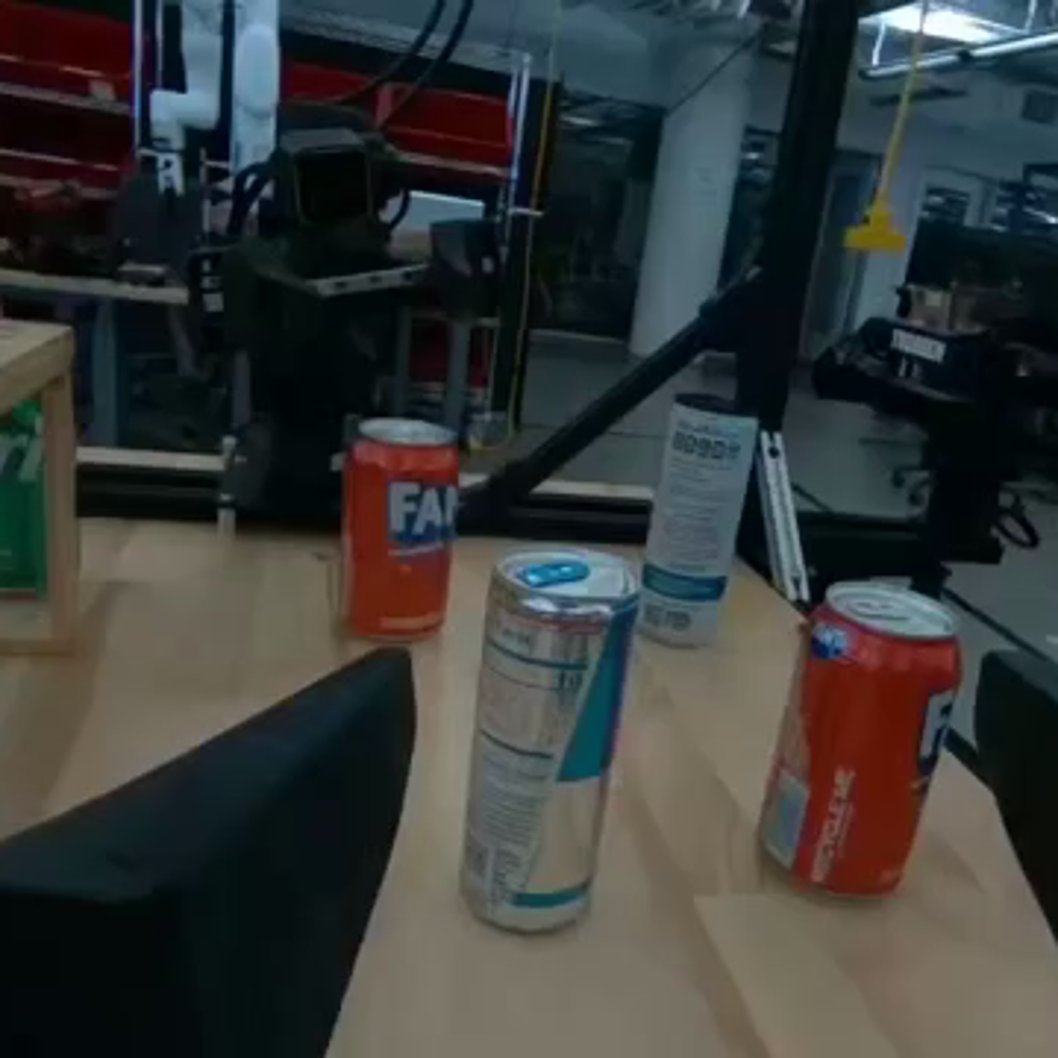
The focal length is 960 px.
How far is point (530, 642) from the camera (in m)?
0.319
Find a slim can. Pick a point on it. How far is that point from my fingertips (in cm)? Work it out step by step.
Where the fingertips would meet: at (717, 705), depth: about 11.0 cm
Slim can: at (559, 601), depth: about 31.7 cm
Ahead = object depth - fingertip depth = 31.7 - 11.0 = 20.7 cm
Right of the fingertips: about -3.3 cm
Down from the fingertips: about 0.1 cm
Total distance = sqrt(ahead^2 + right^2 + down^2) = sqrt(20.7^2 + (-3.3)^2 + 0.1^2) = 21.0 cm
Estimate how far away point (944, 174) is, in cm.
501.7
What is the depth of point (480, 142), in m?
4.002
